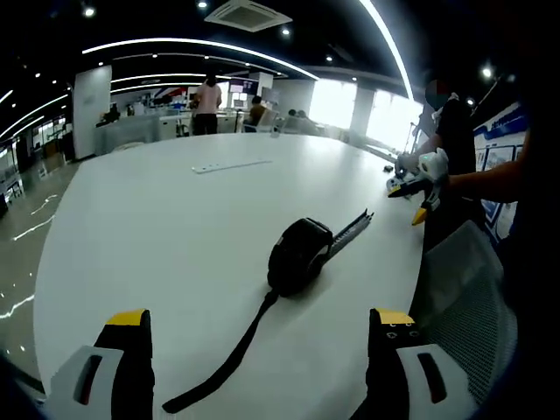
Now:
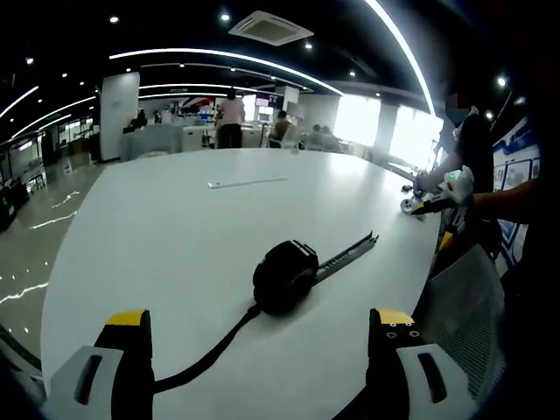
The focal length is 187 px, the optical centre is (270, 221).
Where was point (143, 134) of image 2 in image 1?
[117, 126]
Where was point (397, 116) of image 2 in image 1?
[374, 100]
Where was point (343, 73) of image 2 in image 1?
[320, 59]
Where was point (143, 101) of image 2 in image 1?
[116, 95]
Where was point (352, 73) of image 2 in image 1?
[329, 59]
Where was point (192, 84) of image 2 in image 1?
[165, 74]
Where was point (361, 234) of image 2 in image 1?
[357, 212]
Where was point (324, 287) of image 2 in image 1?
[333, 265]
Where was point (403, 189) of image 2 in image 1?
[385, 169]
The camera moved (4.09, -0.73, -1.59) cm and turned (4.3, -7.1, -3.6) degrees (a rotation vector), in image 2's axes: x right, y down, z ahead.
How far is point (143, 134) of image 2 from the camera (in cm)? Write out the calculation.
Same point in image 1: (117, 126)
Lens distortion: too large to triangulate
Depth by eye: about 88.3 cm
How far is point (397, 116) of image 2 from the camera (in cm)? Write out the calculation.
Same point in image 1: (374, 100)
Lens distortion: too large to triangulate
Depth by eye: about 356.3 cm
